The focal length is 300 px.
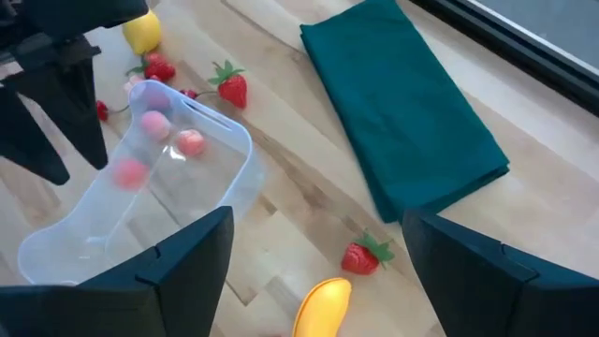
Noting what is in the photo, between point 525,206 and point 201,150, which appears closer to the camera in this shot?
point 525,206

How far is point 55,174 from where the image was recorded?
0.209m

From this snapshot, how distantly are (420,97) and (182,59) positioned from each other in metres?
0.285

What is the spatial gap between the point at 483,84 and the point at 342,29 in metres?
0.160

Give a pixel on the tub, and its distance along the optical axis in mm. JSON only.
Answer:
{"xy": [141, 200], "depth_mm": 339}

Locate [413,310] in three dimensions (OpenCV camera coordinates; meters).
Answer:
(0.102, 0.126, 0.269)

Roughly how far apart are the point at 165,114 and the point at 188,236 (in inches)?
12.08

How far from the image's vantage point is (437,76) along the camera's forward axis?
12.25 inches

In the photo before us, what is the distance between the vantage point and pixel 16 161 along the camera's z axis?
7.66 inches

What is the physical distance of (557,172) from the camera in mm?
279

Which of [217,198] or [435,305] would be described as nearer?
[435,305]

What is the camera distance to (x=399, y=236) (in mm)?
287

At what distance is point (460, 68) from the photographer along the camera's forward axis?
31.9cm

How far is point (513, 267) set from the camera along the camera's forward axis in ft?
0.210

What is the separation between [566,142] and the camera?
0.933 ft

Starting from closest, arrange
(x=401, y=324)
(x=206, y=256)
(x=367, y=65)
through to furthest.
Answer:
(x=206, y=256) < (x=401, y=324) < (x=367, y=65)

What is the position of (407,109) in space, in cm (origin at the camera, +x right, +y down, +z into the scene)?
(11.0, -6.0, 30.9)

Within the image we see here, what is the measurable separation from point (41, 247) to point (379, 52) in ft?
1.293
